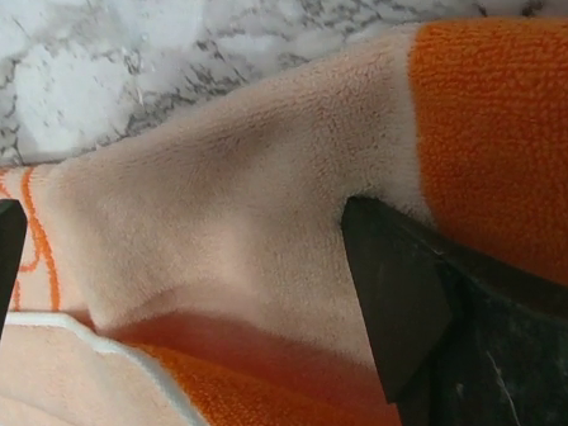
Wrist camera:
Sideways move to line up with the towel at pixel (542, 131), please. 0.071 metres right.
